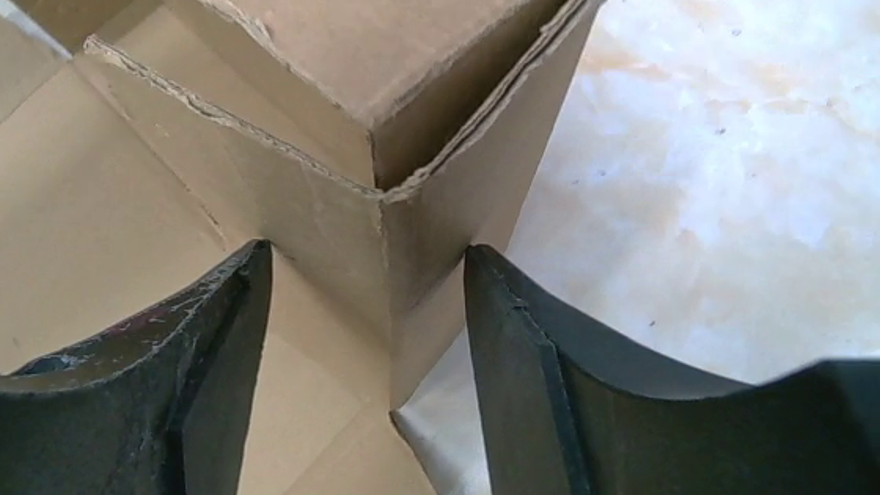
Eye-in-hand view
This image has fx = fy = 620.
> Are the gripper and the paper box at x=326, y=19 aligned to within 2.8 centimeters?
no
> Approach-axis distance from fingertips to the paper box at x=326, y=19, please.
0.7 centimeters
